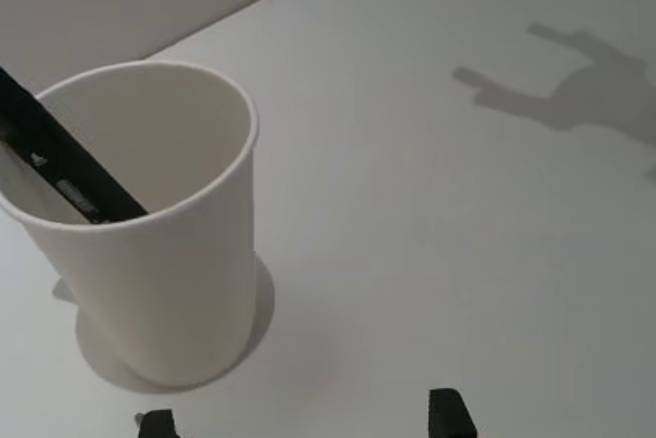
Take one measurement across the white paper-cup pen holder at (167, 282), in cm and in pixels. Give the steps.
Actual size ≈ 12.2 cm
Opposite edges: (71, 78), (253, 327)
Apparent size = sqrt((253 - 71)^2 + (327 - 78)^2) = 308 px
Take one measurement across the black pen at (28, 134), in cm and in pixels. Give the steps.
Actual size ≈ 1.8 cm
Opposite edges: (13, 151), (50, 113)
Apparent size = sqrt((50 - 13)^2 + (151 - 113)^2) = 53 px
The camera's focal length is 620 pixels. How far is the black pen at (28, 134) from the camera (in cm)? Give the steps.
Distance = focal length * actual size / apparent size = 620 * 1.8 / 53 = 21.1 cm
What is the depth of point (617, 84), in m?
0.392
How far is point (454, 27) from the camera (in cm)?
46.3
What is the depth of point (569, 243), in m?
0.298
